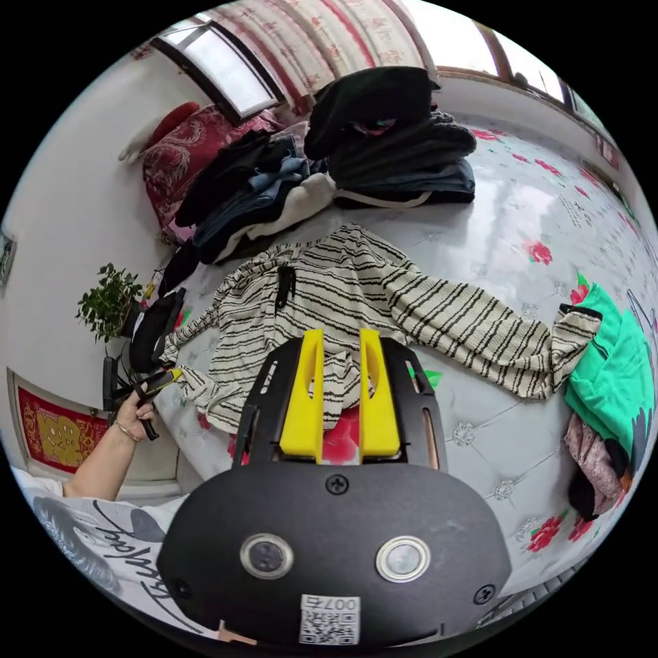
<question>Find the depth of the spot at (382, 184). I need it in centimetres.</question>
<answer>35.2 centimetres</answer>
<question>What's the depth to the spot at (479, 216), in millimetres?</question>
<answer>287 millimetres</answer>
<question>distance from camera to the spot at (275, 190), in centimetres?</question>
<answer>38.9 centimetres</answer>
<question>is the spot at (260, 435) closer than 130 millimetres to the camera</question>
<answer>yes</answer>
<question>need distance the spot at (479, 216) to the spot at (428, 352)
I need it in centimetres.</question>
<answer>33.3 centimetres</answer>
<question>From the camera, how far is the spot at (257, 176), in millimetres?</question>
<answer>340 millimetres</answer>
